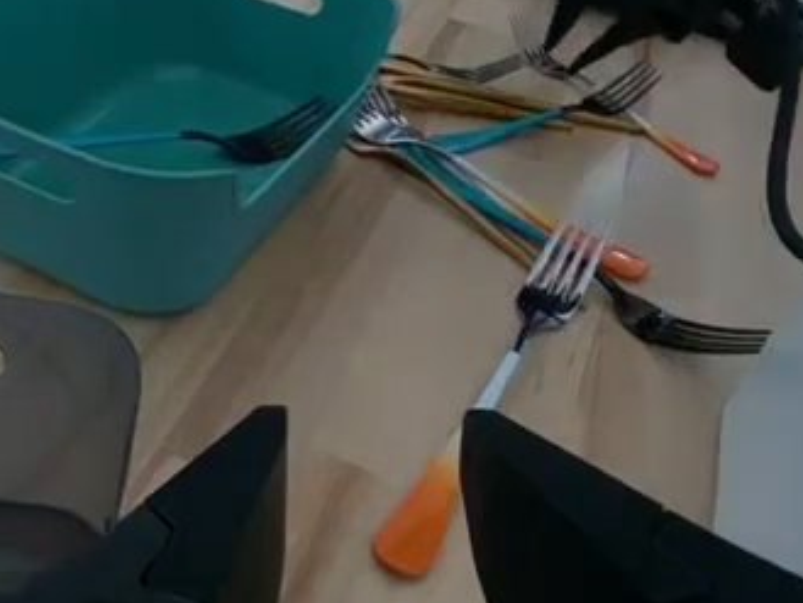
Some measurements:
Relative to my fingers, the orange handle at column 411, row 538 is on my right.
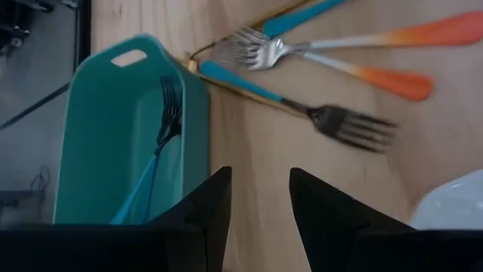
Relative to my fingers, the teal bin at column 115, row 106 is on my left.
